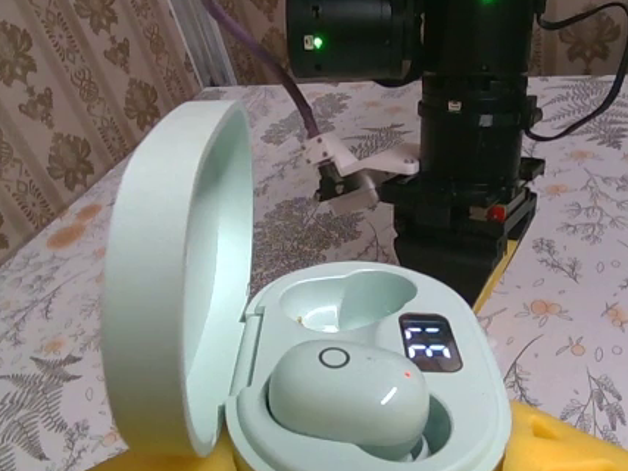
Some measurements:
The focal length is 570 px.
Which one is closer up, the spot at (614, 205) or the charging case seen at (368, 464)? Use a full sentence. Looking at the spot at (614, 205) and the charging case seen at (368, 464), the camera sits closer to the charging case seen at (368, 464).
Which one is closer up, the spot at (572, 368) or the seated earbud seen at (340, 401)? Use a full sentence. Looking at the spot at (572, 368) and the seated earbud seen at (340, 401), the camera sits closer to the seated earbud seen at (340, 401).
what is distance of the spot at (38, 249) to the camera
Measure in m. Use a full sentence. Seen from the camera, the spot at (38, 249) lies at a depth of 0.603 m.
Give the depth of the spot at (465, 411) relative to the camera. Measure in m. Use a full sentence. The distance between the lens and the spot at (465, 411) is 0.074 m.
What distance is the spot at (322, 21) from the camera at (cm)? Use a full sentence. The spot at (322, 21) lies at roughly 28.2 cm from the camera.
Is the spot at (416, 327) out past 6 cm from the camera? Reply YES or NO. YES
